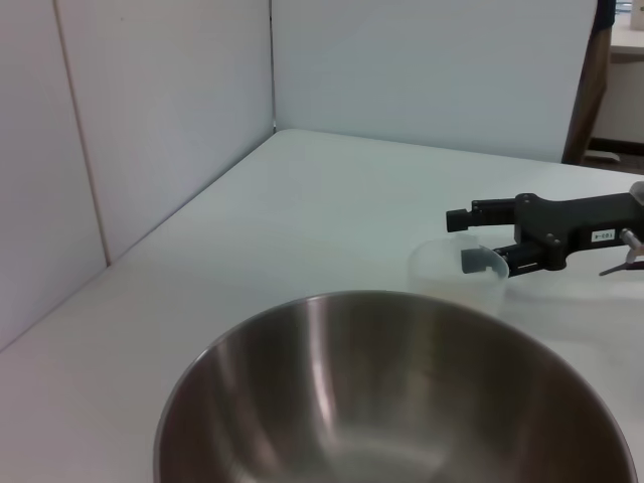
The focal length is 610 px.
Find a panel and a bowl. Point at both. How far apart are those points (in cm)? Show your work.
Panel: at (152, 132), depth ≈ 59.8 cm
Bowl: at (403, 404), depth ≈ 39.6 cm
Difference across the image ≈ 30.1 cm
Depth difference = 59.8 - 39.6 = 20.2 cm
Distance = sqrt(difference across the image^2 + depth difference^2) = sqrt(30.1^2 + 20.2^2) = 36.2 cm
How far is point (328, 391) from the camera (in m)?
0.40
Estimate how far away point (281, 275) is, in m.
0.56
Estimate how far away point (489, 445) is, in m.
0.37
